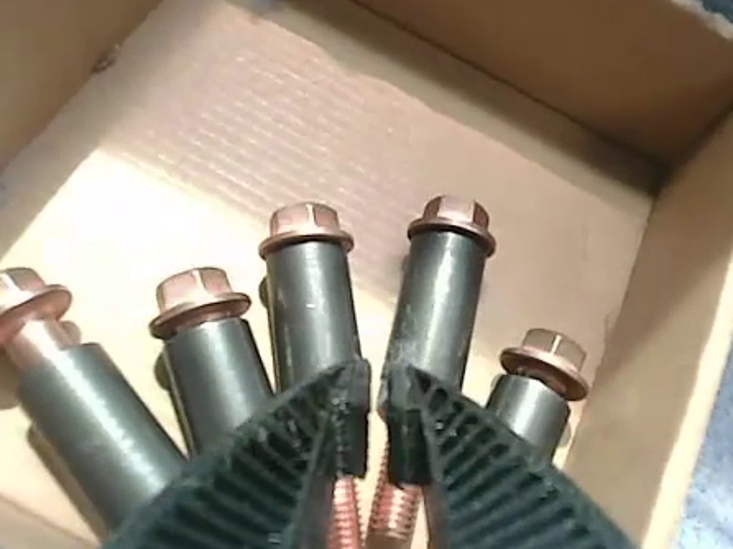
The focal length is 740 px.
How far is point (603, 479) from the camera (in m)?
0.14
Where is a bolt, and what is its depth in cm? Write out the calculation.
Pixel: (548, 357)
Edge pixels: (540, 379), (561, 335)
Size in pixels = √((561 - 540)² + (379 - 335)²) = 49 px
True size ≈ 1.1 cm
Distance from the camera = focal length × true size / size in pixels = 740 × 1.1 / 49 = 16.6 cm
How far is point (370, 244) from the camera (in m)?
0.18
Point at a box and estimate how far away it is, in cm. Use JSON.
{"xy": [452, 45], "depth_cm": 20.7}
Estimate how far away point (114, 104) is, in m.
0.18
